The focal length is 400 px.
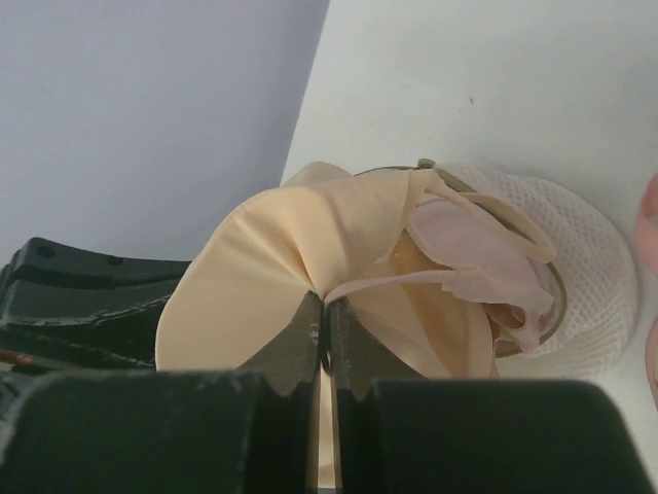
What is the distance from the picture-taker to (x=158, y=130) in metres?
0.585

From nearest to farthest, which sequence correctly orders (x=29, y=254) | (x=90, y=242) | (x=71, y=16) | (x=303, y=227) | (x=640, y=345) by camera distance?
(x=303, y=227) → (x=29, y=254) → (x=640, y=345) → (x=71, y=16) → (x=90, y=242)

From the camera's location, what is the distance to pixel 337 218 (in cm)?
12.9

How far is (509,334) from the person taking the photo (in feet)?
0.758

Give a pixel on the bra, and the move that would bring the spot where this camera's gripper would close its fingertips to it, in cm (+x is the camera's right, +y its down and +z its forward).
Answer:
(257, 277), offset (-2.5, -0.9, -0.6)

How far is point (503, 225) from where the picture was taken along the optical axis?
222 mm

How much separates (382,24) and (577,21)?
221 millimetres

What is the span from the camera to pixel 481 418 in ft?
0.102

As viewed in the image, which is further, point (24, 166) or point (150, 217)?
point (150, 217)

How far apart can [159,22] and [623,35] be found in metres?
0.515

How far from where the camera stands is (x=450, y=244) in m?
0.192

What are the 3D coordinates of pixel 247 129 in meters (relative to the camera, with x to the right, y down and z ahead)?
(-0.135, -0.200, 0.652)

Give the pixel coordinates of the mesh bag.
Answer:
(590, 277)

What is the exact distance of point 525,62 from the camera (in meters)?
0.302

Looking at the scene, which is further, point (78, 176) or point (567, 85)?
point (78, 176)

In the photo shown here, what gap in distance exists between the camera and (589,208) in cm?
25.1

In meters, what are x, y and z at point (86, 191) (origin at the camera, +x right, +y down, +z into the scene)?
(-0.353, -0.087, 0.577)

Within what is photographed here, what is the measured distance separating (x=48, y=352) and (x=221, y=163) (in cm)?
51.0

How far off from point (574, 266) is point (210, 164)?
55.6 cm
